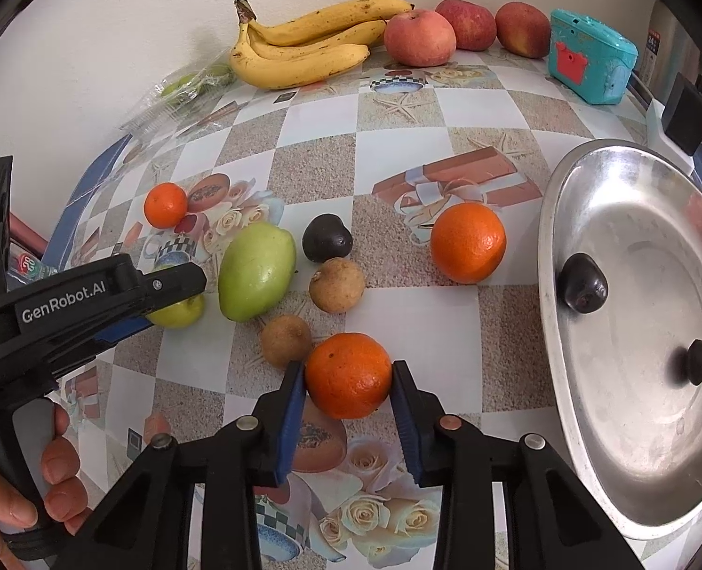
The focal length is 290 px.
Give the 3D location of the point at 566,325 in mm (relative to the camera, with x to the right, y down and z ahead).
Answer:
(101, 18, 107)

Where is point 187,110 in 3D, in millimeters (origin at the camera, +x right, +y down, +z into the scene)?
(-247, -270, 329)

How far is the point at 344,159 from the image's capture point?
0.601 ft

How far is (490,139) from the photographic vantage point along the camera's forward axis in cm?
16.3

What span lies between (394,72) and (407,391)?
279 mm

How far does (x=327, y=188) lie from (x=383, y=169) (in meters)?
0.038

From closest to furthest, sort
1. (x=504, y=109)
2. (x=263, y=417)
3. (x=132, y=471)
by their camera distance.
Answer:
1. (x=132, y=471)
2. (x=263, y=417)
3. (x=504, y=109)

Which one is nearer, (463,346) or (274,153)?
(463,346)

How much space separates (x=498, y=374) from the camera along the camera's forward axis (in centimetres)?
11.3

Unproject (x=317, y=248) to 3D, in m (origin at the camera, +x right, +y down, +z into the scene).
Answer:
(-0.017, -0.018, 0.145)

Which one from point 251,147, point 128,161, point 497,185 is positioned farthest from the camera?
point 128,161

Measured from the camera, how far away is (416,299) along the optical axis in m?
0.137

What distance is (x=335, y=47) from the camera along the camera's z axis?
0.217 meters

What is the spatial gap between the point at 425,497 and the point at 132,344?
0.721ft

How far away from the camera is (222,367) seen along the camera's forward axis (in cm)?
14.7

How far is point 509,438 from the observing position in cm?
10.0

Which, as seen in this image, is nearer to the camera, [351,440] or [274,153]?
[351,440]

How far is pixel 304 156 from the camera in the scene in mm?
194

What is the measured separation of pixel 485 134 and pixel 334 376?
0.183 meters

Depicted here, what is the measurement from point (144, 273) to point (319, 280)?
17.4 centimetres

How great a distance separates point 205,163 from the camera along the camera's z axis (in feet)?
0.757

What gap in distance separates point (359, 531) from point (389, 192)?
0.596 feet
